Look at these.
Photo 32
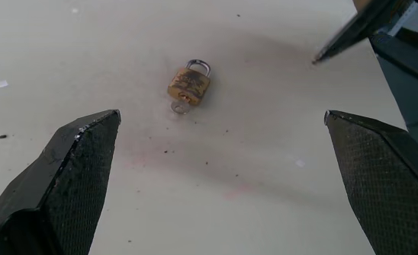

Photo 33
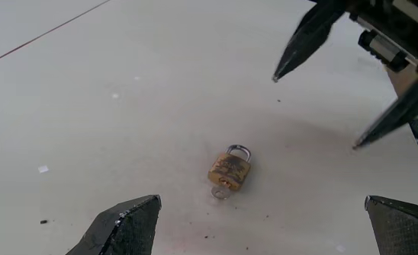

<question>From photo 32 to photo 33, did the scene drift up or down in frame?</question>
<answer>down</answer>
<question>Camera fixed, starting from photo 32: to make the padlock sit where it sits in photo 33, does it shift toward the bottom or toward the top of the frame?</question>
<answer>toward the bottom</answer>
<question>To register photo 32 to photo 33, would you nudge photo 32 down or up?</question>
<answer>down</answer>
